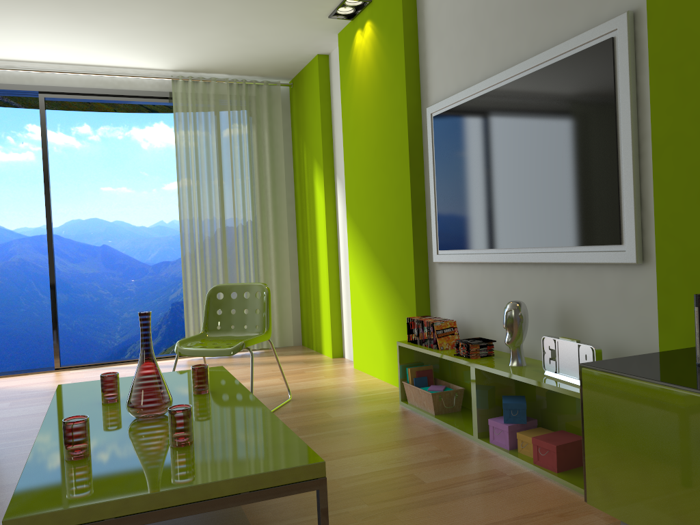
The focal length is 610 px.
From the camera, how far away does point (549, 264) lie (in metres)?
2.76

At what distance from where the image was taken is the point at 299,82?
5726mm

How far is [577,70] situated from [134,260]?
10184 millimetres

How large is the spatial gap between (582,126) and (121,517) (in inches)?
85.2

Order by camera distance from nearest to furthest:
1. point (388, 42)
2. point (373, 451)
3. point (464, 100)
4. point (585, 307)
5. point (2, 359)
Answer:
point (585, 307) < point (373, 451) < point (464, 100) < point (388, 42) < point (2, 359)

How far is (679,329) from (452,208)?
5.28 feet

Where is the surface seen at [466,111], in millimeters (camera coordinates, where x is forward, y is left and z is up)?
(3266, -628, 812)

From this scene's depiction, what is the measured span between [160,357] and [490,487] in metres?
4.02

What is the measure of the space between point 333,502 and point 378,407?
4.38 feet

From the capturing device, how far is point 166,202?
11.5m

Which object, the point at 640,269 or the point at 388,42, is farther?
the point at 388,42

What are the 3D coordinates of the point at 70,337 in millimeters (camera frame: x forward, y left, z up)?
(10951, 5045, -1352)

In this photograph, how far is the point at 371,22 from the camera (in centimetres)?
416

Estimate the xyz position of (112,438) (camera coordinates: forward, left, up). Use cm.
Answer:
(204, 80, -59)

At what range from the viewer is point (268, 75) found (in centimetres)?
578

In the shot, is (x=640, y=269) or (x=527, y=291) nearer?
(x=640, y=269)

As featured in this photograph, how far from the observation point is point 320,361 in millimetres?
5176

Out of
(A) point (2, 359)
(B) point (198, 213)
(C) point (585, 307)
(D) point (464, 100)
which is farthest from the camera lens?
(A) point (2, 359)

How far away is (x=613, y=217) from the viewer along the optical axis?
92.8 inches

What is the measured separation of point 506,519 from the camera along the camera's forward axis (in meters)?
2.07

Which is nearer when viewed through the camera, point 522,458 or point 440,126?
point 522,458

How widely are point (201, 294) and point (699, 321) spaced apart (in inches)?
180

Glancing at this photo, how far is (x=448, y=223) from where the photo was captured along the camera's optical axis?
350 centimetres
